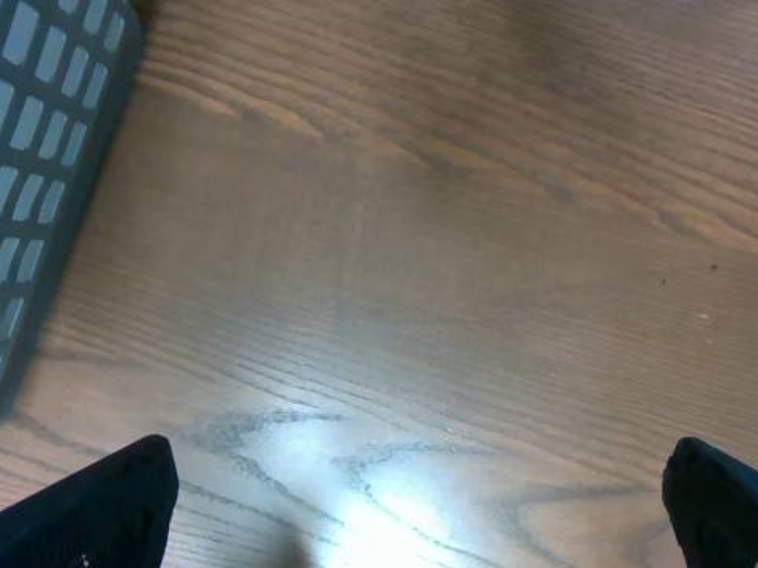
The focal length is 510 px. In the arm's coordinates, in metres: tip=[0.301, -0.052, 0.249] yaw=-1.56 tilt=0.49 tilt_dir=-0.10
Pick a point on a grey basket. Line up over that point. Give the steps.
Grey basket: pixel (24, 63)
Going straight down, the gripper lands at: (395, 343)
Offset right in the picture ≈ -0.178 m
Offset up in the picture ≈ 0.139 m
Picture right, in the arm's axes = (cos(yaw), sin(yaw)) = (cos(-1.56), sin(-1.56)) = (0.011, -1.000)
Picture up, in the arm's axes = (-sin(yaw), cos(yaw)) = (1.000, 0.011)
Move = offset right · picture right + offset up · picture up = -0.178 · (0.011, -1.000) + 0.139 · (1.000, 0.011) = (0.137, 0.180) m
Target = tip + move = (0.301, -0.052) + (0.137, 0.180) = (0.438, 0.128) m
Distance to move = √(0.137² + 0.180²) = 0.226 m
Lined up before the move (within 0.02 m)? 0.226 ≥ 0.02, so no
